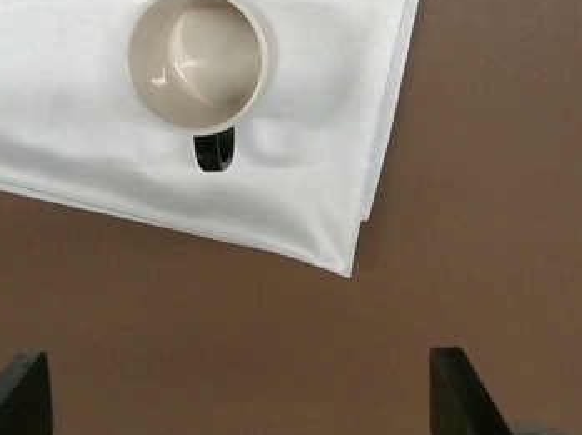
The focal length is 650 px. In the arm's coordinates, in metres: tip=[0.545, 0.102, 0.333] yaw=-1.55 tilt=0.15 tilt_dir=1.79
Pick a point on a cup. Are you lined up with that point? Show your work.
Cup: pixel (197, 45)
Spot straight below the gripper: (329, 141)
Error right in the image ≈ -0.100 m
Error up in the image ≈ 0.071 m
Image right, in the arm's axes = (cos(yaw), sin(yaw)) = (cos(-1.55), sin(-1.55)) = (0.021, -1.000)
Image up, in the arm's axes = (-sin(yaw), cos(yaw)) = (1.000, 0.021)
Move = error right · image right + error up · image up = -0.100 · (0.021, -1.000) + 0.071 · (1.000, 0.021) = (0.069, 0.101) m
New position = tip + move = (0.545, 0.102) + (0.069, 0.101) = (0.614, 0.203) m
Length of the move = √(0.069² + 0.101²) = 0.122 m
Lined up (within 0.02 m)? 0.122 ≥ 0.02, so no
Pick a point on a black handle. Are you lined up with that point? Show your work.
Black handle: pixel (215, 150)
Spot straight below the gripper: (329, 141)
Error right in the image ≈ -0.077 m
Error up in the image ≈ 0.000 m
Image right, in the arm's axes = (cos(yaw), sin(yaw)) = (cos(-1.55), sin(-1.55)) = (0.021, -1.000)
Image up, in the arm's axes = (-sin(yaw), cos(yaw)) = (1.000, 0.021)
Move = error right · image right + error up · image up = -0.077 · (0.021, -1.000) + 0.000 · (1.000, 0.021) = (-0.002, 0.077) m
New position = tip + move = (0.545, 0.102) + (-0.002, 0.077) = (0.543, 0.179) m
Length of the move = √((-0.002)² + 0.077²) = 0.077 m
Lined up (within 0.02 m)? 0.077 ≥ 0.02, so no
